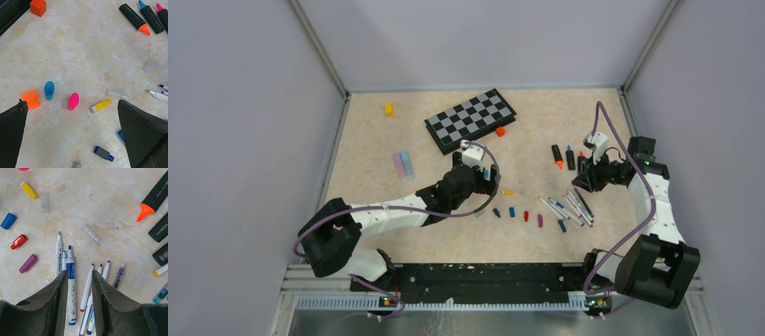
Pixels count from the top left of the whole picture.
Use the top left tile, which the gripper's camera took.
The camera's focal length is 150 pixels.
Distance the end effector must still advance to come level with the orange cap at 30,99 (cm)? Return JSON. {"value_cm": 6.7}
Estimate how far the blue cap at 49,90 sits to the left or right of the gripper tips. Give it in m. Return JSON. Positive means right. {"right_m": -0.041}
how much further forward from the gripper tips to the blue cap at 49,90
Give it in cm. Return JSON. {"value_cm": 7.3}
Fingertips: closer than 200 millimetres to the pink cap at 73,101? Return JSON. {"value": true}
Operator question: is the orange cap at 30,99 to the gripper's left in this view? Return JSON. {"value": true}
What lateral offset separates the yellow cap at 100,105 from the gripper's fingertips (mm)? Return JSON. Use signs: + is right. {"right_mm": 49}
